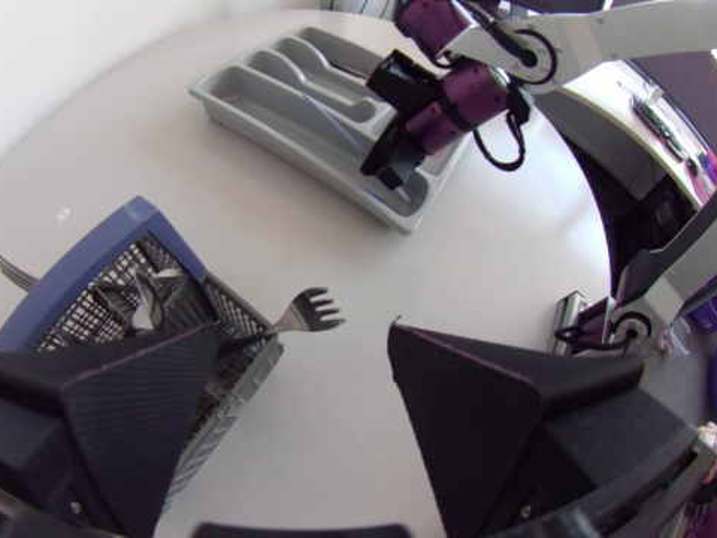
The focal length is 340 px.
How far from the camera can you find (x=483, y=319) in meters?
0.38

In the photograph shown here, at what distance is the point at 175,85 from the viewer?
0.46 metres

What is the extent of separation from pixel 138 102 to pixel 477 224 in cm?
56.5

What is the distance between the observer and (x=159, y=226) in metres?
0.14

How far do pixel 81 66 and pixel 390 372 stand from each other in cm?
73.9

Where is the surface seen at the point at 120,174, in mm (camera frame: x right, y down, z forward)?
(-318, -126, 362)

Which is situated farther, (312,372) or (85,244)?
(312,372)

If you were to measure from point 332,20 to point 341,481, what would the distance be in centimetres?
86.3

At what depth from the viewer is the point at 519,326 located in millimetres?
382

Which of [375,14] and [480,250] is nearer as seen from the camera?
[480,250]

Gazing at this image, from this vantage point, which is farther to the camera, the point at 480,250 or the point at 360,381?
the point at 480,250

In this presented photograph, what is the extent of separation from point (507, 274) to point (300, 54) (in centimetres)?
47.2

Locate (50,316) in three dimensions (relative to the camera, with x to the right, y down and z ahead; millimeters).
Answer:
(-125, 23, 96)

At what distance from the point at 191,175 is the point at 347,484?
0.40 meters

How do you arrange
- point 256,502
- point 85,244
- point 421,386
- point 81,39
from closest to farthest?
point 421,386, point 85,244, point 256,502, point 81,39

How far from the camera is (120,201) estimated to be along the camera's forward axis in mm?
346

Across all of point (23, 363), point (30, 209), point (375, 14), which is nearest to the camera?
point (23, 363)

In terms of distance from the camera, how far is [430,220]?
42.1 centimetres

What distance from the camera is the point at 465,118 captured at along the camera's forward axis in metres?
0.26

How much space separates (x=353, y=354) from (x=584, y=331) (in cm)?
27.7

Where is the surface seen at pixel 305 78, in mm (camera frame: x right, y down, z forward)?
(-74, -296, 463)

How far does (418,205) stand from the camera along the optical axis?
0.40 metres

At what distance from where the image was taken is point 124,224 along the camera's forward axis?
12.3cm
